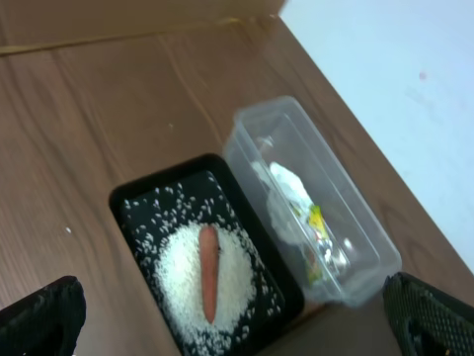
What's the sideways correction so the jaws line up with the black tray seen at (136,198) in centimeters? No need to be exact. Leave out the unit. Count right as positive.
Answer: -14
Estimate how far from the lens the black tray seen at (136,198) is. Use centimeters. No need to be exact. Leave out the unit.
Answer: 47
